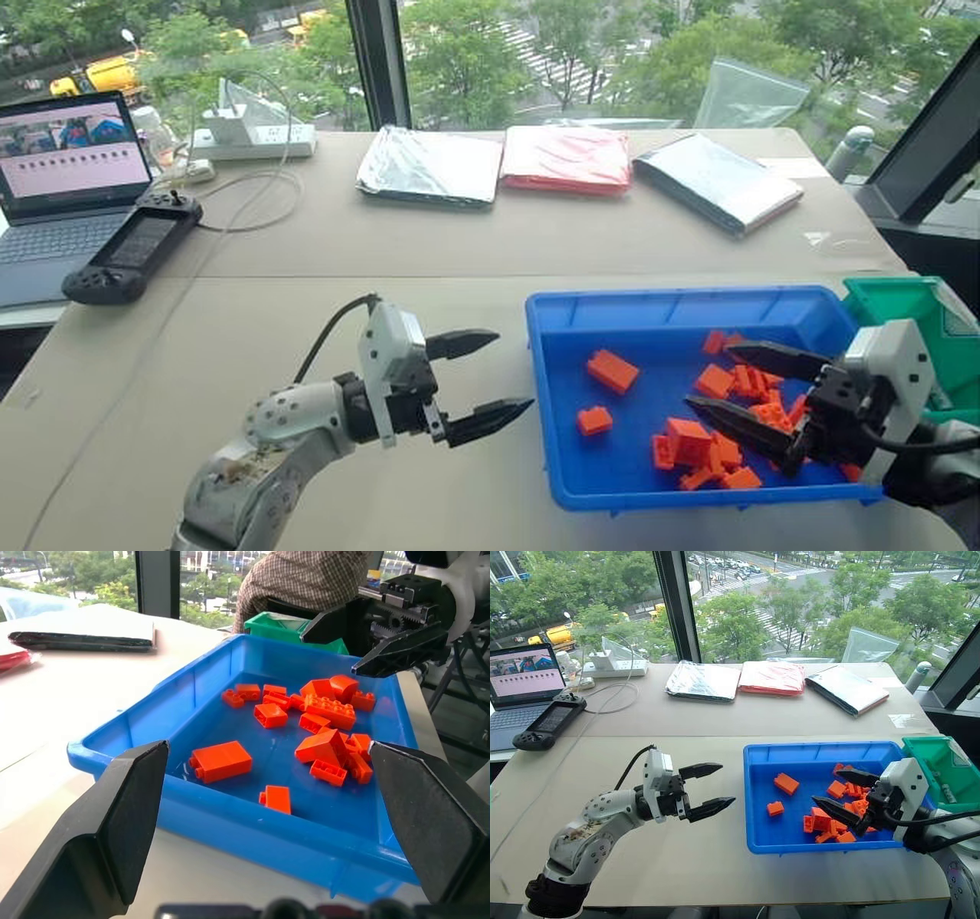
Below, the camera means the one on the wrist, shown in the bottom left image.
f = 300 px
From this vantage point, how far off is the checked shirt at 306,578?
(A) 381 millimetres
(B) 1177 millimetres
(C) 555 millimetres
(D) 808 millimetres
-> (D) 808 millimetres
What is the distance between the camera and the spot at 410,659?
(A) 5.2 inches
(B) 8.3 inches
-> (B) 8.3 inches
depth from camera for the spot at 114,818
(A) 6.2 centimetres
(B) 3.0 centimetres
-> (A) 6.2 centimetres
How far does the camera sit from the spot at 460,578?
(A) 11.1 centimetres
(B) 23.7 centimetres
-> (B) 23.7 centimetres
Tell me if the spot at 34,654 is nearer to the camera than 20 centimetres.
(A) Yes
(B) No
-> (B) No
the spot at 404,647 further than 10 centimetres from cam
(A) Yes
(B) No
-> (A) Yes
